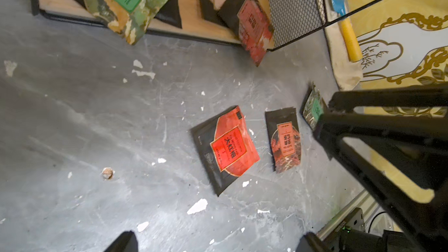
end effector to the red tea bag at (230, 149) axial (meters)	0.171
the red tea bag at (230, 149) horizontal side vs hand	right
